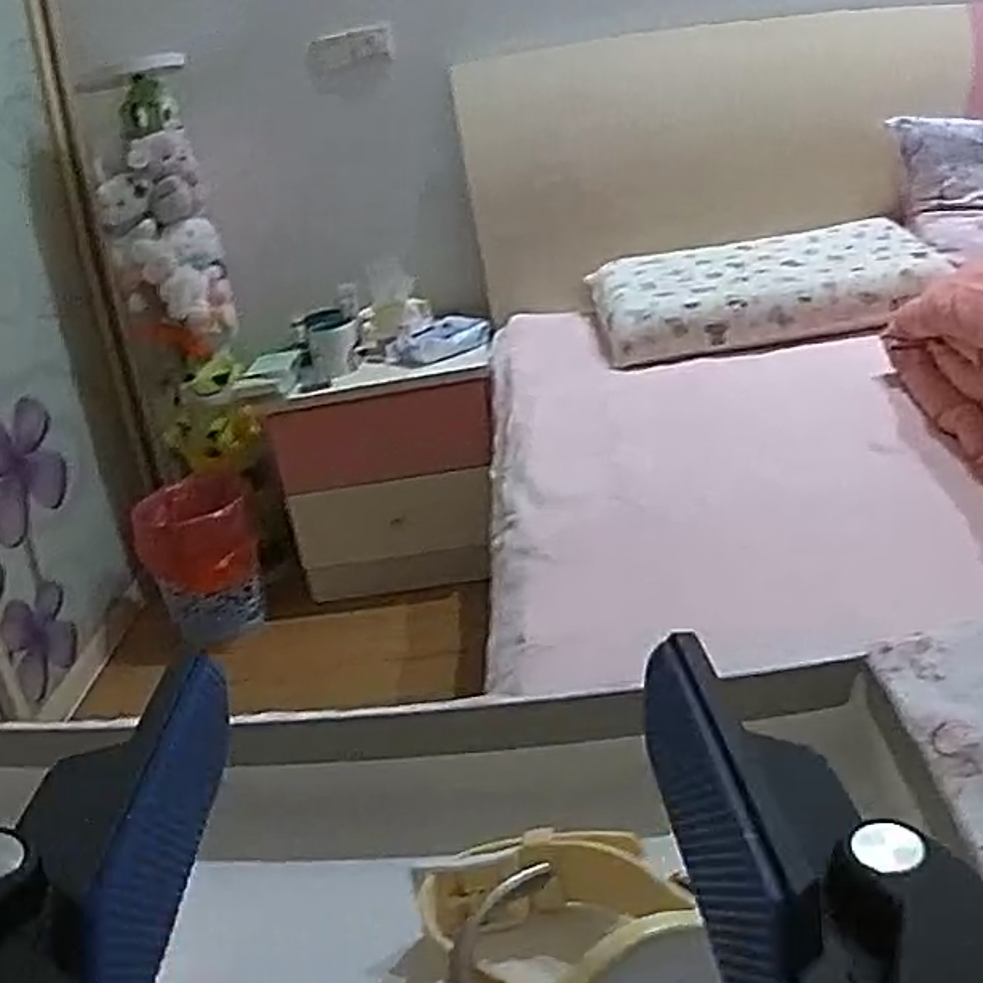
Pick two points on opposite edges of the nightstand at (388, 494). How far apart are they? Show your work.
Physical size ≈ 46.7 cm
Edges: (368, 364), (403, 589)
Apparent size = √((403 − 368)² + (589 − 364)²) = 228 px
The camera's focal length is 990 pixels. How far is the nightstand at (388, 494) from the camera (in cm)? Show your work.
Depth = focal length × physical size ÷ apparent size = 990 × 46.7 ÷ 228 = 202.8 cm
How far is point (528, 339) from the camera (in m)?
1.960
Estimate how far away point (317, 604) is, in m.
2.031
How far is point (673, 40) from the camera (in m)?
1.943
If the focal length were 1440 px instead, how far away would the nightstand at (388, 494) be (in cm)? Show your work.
Depth = focal length × physical size ÷ apparent size = 1440 × 46.7 ÷ 228 = 294.9 cm
